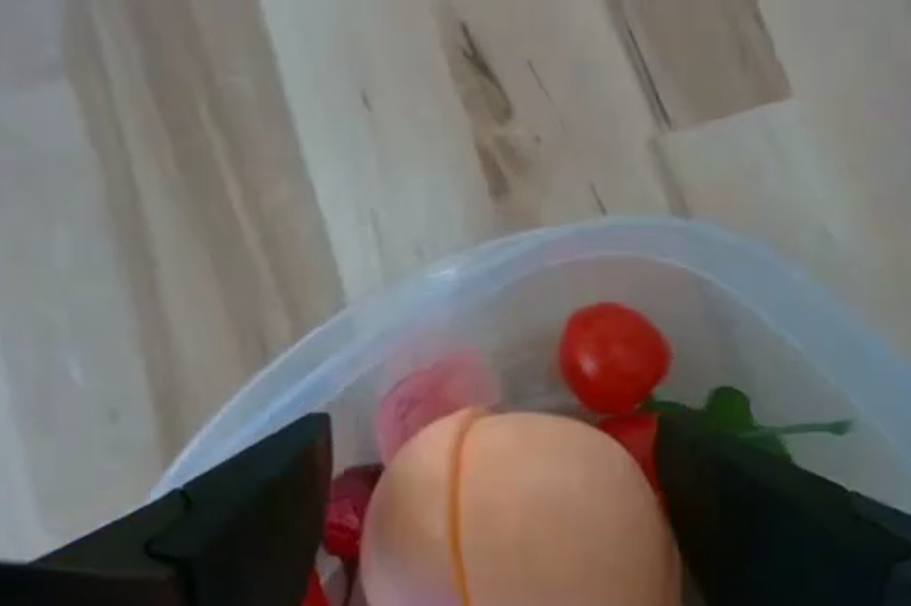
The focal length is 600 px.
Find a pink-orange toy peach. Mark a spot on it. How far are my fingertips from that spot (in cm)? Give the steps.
Where the fingertips would meet: at (508, 448), depth ≈ 11.0 cm
Pink-orange toy peach: at (519, 556), depth ≈ 8.6 cm
Forward = object depth − fingertip depth = 8.6 − 11.0 = -2.4 cm
Right of the fingertips ≈ -0.1 cm
Down from the fingertips ≈ 1.2 cm
Total distance = √(forward² + right² + down²) = √((-2.4)² + (-0.1)² + 1.2²) = 2.7 cm
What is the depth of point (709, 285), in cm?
15.8
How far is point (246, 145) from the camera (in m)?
0.164
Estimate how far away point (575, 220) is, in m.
0.163
